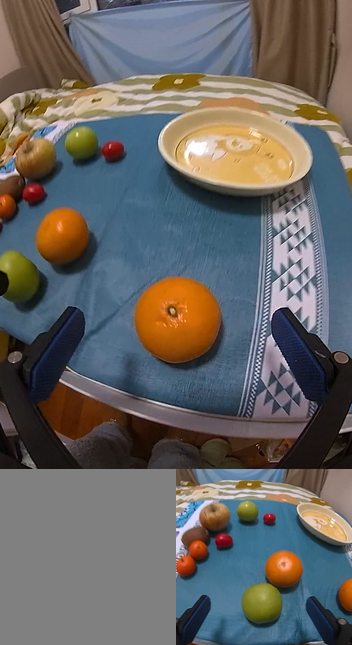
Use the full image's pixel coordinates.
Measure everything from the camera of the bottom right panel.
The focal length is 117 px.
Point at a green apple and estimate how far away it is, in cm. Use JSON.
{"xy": [261, 603], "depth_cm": 12.3}
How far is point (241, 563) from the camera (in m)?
0.208
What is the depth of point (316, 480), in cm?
108.9
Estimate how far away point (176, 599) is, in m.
0.154
